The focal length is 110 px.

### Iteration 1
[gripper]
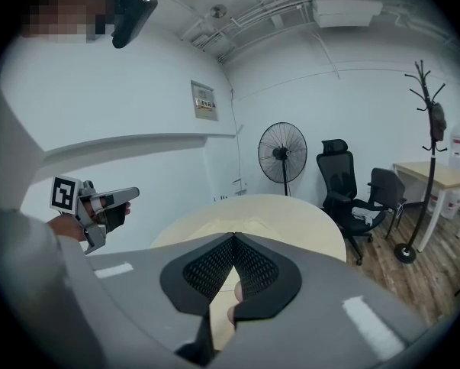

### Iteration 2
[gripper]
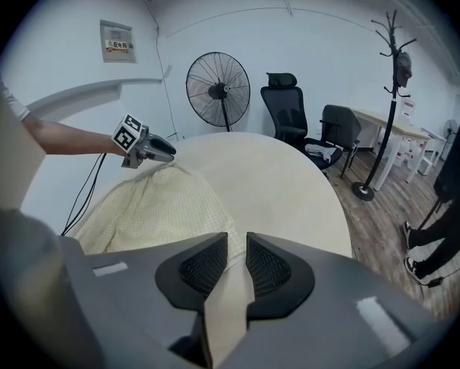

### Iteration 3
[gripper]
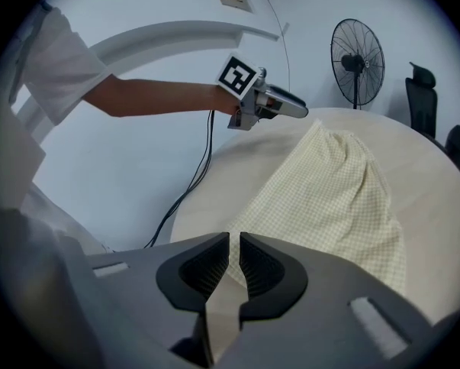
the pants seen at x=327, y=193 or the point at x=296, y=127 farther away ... point at x=296, y=127
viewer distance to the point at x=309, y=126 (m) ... 0.33
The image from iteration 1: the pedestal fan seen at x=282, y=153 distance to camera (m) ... 1.30
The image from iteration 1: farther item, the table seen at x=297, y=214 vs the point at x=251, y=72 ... point at x=251, y=72
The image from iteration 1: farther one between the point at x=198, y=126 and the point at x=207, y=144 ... point at x=207, y=144
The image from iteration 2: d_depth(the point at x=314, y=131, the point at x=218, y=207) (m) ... 1.07
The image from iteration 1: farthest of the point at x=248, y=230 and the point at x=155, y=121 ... point at x=155, y=121
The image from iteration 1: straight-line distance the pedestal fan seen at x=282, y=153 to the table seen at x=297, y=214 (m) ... 0.95
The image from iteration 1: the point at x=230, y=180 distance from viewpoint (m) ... 1.80
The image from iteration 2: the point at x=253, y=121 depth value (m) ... 1.38
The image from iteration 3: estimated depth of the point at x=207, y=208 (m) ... 0.25
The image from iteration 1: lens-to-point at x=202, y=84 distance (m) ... 1.22
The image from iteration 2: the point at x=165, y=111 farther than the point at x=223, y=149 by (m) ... 0.81
